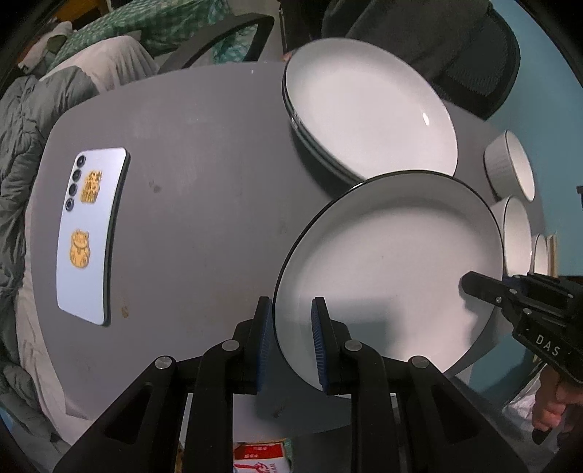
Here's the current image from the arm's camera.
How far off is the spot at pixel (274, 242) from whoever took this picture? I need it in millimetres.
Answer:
164 mm.
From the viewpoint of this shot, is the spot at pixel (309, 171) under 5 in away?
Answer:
Nope.
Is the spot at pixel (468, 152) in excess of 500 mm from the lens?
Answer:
Nope.
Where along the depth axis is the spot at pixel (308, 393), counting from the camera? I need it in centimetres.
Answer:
16.1 cm.
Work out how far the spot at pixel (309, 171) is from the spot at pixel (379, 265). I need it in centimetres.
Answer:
9.2 cm.
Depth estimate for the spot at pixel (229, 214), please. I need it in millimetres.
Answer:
159 mm.
